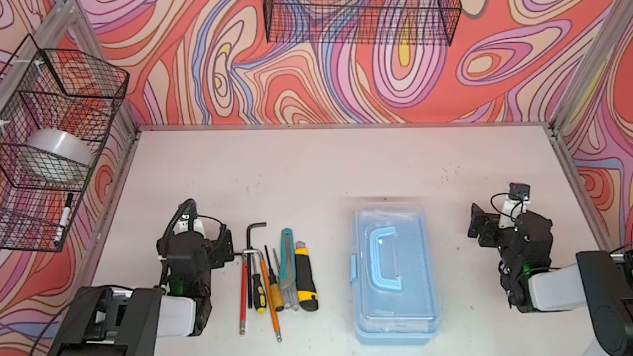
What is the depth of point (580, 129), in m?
1.195
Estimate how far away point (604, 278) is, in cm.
52.3
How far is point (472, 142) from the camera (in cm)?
127.9
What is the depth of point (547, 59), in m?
1.141
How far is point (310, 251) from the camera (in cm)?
98.6
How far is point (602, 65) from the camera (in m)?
1.102
